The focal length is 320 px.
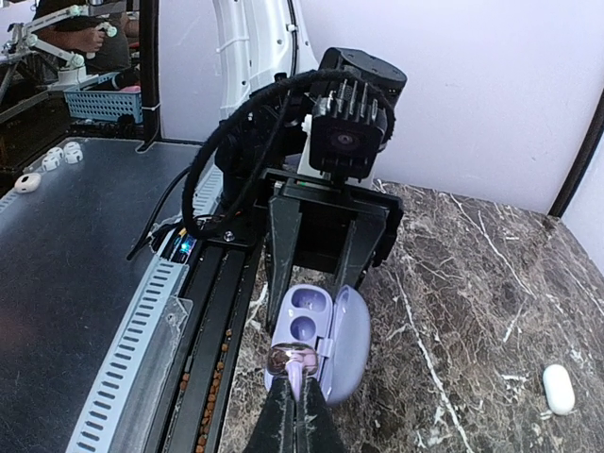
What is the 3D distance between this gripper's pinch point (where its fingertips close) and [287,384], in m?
0.010

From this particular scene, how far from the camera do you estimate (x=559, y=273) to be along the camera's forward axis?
17.84 inches

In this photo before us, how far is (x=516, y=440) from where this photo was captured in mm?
228

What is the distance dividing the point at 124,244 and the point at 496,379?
0.487 m

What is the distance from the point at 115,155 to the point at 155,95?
145 mm

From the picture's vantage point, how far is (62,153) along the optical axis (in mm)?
553

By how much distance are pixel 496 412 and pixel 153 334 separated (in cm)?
36.9

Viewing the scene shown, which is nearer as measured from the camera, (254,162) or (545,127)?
(254,162)

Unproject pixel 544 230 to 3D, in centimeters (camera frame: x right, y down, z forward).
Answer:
(55.0, 0.8, 56.2)

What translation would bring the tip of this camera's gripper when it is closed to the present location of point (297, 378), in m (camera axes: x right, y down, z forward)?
(0.001, -0.006, -0.003)

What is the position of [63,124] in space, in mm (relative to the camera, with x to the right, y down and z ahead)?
(-625, -281, 699)

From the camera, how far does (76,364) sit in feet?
0.811

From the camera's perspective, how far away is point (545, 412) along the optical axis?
24.9 cm

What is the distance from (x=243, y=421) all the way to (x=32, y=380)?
213 millimetres

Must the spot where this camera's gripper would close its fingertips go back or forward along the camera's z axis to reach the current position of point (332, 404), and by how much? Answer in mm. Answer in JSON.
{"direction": "forward", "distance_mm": 35}

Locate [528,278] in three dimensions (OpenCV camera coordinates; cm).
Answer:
(38.6, 8.5, 43.1)

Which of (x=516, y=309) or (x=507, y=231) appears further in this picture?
(x=507, y=231)

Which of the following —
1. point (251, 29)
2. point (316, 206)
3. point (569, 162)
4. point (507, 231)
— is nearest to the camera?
point (316, 206)

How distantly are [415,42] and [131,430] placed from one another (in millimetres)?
691

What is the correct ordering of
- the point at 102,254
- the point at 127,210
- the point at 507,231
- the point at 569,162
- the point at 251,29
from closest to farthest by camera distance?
the point at 251,29, the point at 102,254, the point at 127,210, the point at 507,231, the point at 569,162

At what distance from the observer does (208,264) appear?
387 mm

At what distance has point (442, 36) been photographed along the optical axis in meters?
0.487

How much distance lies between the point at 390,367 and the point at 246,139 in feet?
0.990

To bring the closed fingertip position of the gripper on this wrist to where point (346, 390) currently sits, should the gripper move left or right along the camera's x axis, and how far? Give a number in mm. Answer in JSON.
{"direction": "right", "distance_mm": 24}

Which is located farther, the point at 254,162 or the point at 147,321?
the point at 254,162

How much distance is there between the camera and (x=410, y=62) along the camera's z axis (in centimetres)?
52.6

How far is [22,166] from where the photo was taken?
1.649 feet
